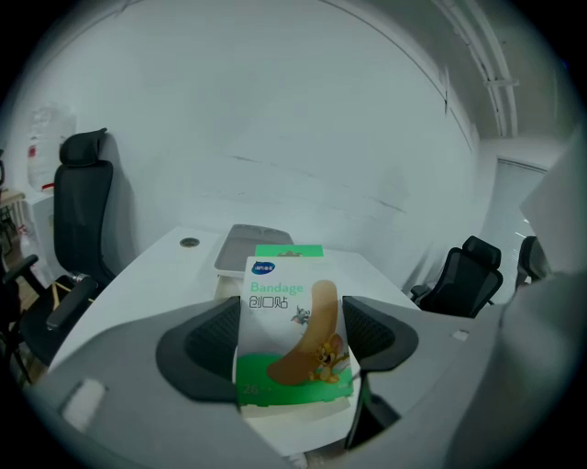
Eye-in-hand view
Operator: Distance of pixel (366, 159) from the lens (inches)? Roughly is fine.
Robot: 22
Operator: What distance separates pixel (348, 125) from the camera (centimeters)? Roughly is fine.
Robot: 48
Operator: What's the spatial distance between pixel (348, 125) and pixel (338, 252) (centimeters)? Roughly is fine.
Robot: 59
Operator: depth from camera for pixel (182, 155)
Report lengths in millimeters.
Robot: 391
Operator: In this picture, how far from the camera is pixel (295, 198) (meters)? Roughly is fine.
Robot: 0.56
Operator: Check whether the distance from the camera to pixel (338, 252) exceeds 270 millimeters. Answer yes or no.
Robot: yes
